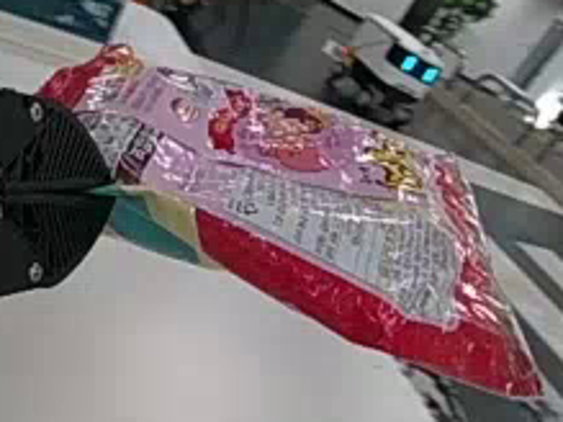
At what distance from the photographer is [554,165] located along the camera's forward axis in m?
7.47

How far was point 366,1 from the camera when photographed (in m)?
9.05

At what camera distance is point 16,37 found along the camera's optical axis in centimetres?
64.8

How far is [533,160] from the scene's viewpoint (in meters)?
6.77

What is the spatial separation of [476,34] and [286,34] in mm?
4724

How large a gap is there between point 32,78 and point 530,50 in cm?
1040.2

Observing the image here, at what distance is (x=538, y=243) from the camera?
14.400 ft

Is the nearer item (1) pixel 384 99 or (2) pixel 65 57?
(2) pixel 65 57

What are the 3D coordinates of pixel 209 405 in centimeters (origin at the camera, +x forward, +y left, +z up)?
(38.7, 5.0, -13.3)

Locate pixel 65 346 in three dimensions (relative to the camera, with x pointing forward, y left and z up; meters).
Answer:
(0.362, 0.140, -0.087)

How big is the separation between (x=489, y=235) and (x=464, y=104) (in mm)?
4569

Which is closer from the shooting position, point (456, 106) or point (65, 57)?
point (65, 57)

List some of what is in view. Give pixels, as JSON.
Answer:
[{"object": "pink bag", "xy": [291, 173]}]

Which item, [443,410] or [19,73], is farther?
[443,410]

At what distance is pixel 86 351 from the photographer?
367 mm

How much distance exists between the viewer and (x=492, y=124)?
24.281 ft

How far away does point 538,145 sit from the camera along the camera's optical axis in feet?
23.02

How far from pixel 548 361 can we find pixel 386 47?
9.221 feet
